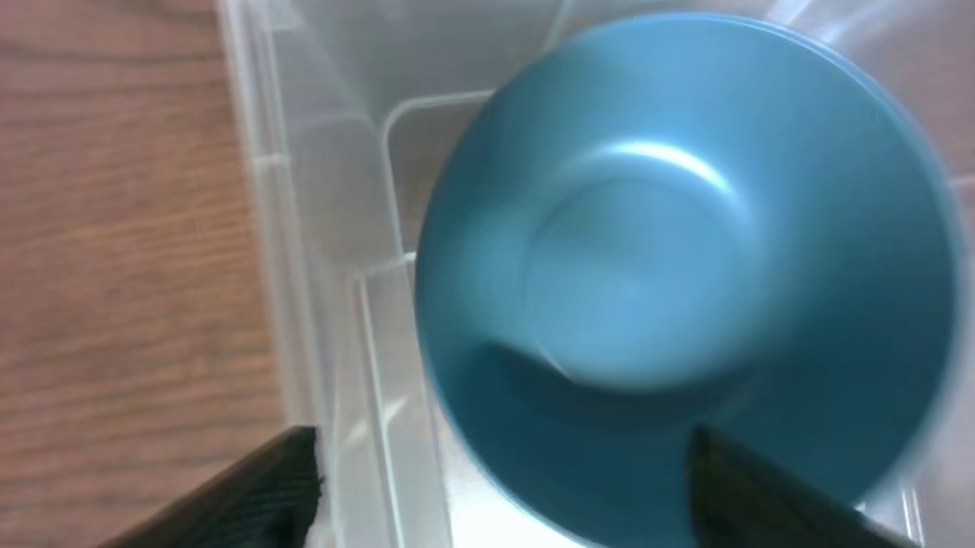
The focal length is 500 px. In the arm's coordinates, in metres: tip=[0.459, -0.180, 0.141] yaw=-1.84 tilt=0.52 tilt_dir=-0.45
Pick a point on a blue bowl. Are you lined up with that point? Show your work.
Blue bowl: pixel (689, 264)
Where the gripper would land: (467, 393)
Gap right in the image ≈ 0.097 m
Gap up in the image ≈ 0.046 m
Image right, in the arm's axes = (cos(yaw), sin(yaw)) = (cos(-1.84), sin(-1.84)) = (-0.266, -0.964)
Image up, in the arm's axes = (-sin(yaw), cos(yaw)) = (0.964, -0.266)
Move = gap right × image right + gap up × image up = 0.097 × (-0.266, -0.964) + 0.046 × (0.964, -0.266) = (0.019, -0.106) m
New position = tip + move = (0.459, -0.180) + (0.019, -0.106) = (0.478, -0.286) m
Distance to move = √(0.019² + (-0.106)²) = 0.108 m
Lined up (within 0.02 m)? 0.108 ≥ 0.02, so no
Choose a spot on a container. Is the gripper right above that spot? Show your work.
Container: pixel (367, 75)
Where the gripper would land: (467, 393)
Gap right in the image ≈ -0.045 m
Gap up in the image ≈ 0.136 m
Image right, in the arm's axes = (cos(yaw), sin(yaw)) = (cos(-1.84), sin(-1.84)) = (-0.266, -0.964)
Image up, in the arm's axes = (-sin(yaw), cos(yaw)) = (0.964, -0.266)
Move = gap right × image right + gap up × image up = -0.045 × (-0.266, -0.964) + 0.136 × (0.964, -0.266) = (0.143, 0.007) m
New position = tip + move = (0.459, -0.180) + (0.143, 0.007) = (0.602, -0.173) m
Distance to move = √(0.143² + 0.007²) = 0.143 m
Lined up (within 0.02 m)? 0.143 ≥ 0.02, so no
